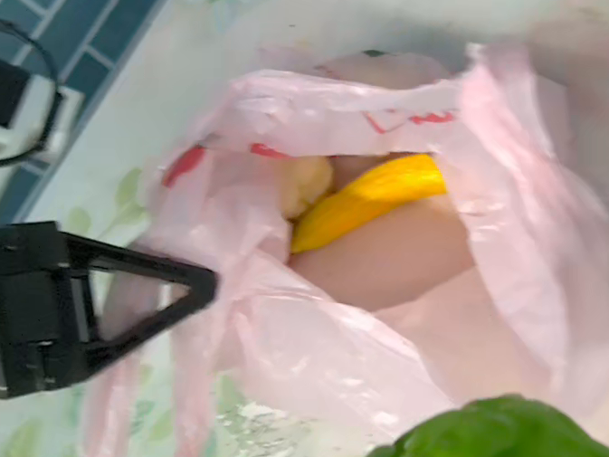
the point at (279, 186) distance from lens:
43.3 cm
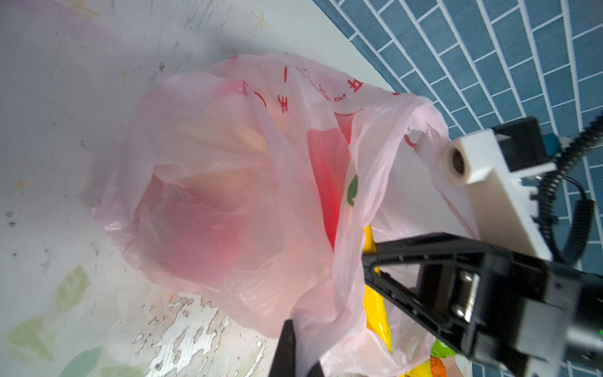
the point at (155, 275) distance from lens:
19.5 cm
